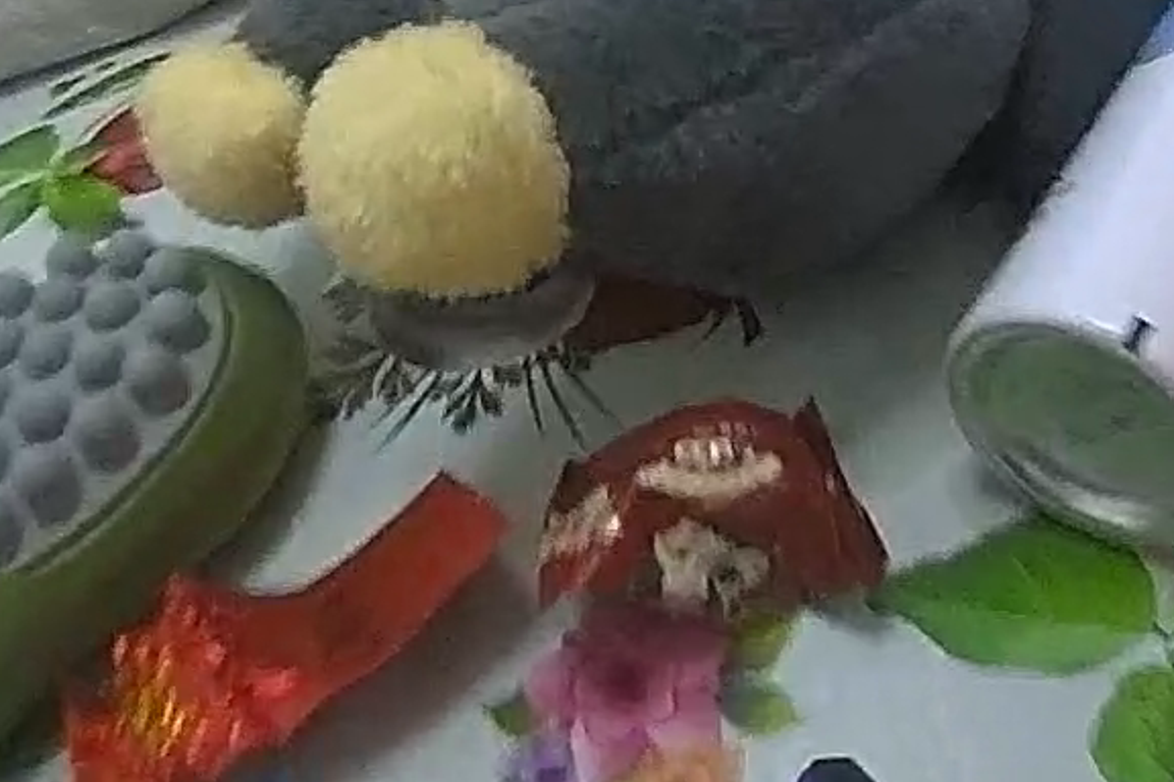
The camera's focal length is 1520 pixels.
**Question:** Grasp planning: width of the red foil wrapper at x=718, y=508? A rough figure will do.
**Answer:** That'd be about 4 cm.

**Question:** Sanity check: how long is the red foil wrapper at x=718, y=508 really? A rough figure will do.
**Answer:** My estimate is 6 cm.

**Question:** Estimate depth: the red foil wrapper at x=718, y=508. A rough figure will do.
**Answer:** Estimated at 27 cm.

